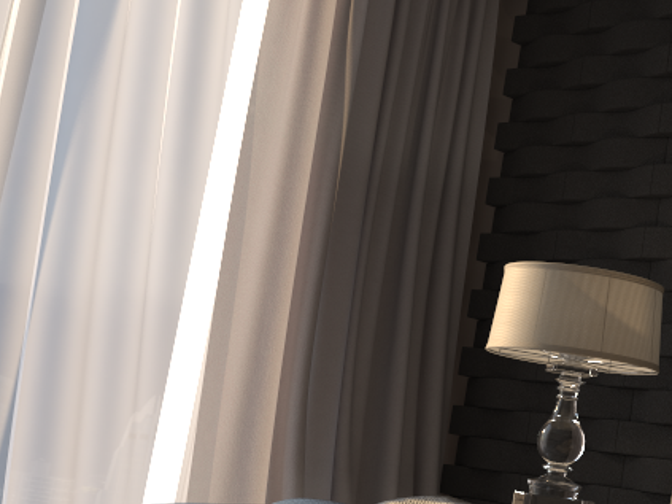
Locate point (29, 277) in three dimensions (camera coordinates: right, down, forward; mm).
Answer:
(-762, 62, 3876)

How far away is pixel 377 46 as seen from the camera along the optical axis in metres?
4.67

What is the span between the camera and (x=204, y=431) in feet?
14.1

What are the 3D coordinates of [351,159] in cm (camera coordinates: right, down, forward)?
(5, -30, 462)

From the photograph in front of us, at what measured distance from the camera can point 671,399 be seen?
3981 mm

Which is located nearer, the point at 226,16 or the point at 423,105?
the point at 226,16

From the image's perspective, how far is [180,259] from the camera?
4251 mm

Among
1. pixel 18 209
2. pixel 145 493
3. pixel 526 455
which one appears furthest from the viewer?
pixel 526 455

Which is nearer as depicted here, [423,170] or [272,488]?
[272,488]

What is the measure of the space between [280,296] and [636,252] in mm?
1085

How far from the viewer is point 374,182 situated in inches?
183

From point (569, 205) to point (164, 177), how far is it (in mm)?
1285

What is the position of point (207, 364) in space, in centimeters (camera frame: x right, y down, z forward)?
(-36, 33, 430)

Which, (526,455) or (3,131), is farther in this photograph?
(526,455)

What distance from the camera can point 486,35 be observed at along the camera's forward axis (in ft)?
16.6

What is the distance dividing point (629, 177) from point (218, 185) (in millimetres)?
1251

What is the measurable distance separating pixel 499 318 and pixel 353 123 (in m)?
1.21

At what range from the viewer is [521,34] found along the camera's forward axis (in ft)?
16.2

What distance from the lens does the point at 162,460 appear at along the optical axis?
4.24m

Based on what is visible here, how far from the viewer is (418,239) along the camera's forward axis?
4730mm

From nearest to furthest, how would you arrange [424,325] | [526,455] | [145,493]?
1. [145,493]
2. [526,455]
3. [424,325]

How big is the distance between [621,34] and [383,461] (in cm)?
158

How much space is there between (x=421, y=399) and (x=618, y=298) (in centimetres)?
142
